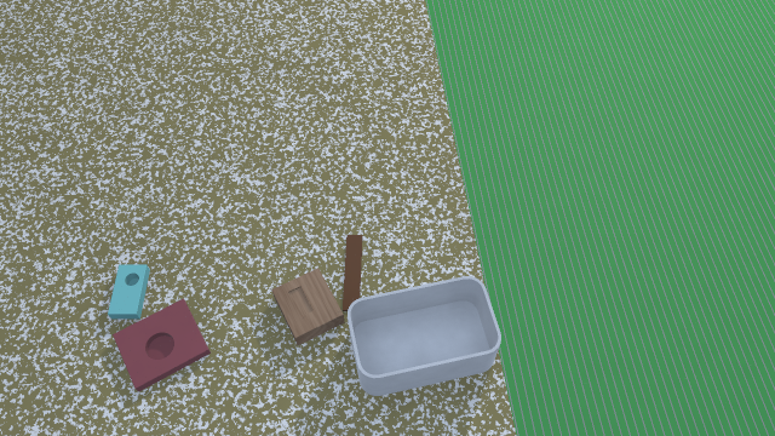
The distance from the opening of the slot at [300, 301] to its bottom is 0.3 cm.
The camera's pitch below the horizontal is 58°.
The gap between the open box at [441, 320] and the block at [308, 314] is 1.2 cm.
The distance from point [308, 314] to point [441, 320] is 16.6 cm.
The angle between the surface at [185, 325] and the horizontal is 0°.
